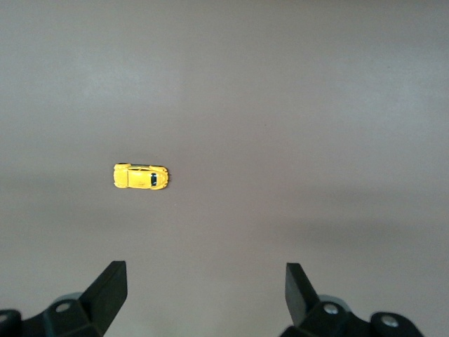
What is the remaining forward travel for the fingers to reach the car? Report lengths in centimeters. Round it. Write numbers in words.
Answer:
thirty-five centimetres
With depth held fixed, what translation aligns the gripper with the car? Report lengths in centimeters. Round it. Write numbers in words.
Answer:
thirteen centimetres to the left; zero centimetres up
